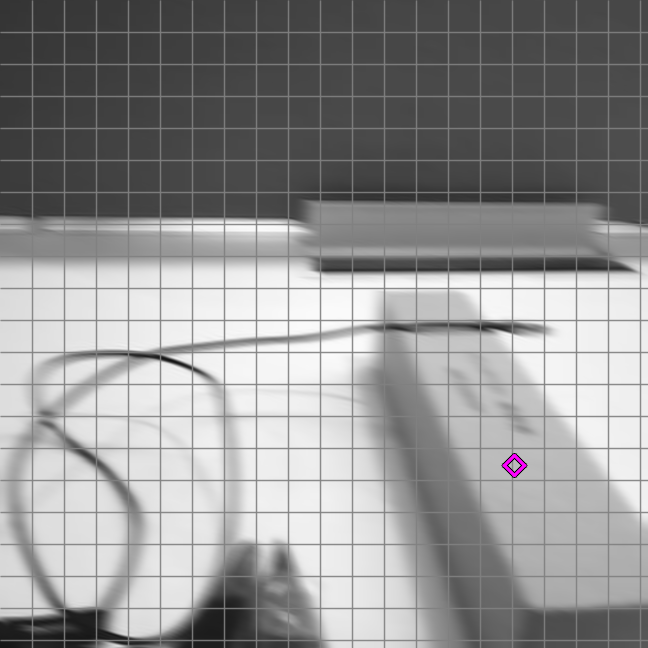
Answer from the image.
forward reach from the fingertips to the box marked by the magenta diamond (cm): 16.3
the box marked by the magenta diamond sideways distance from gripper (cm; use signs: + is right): 9.4
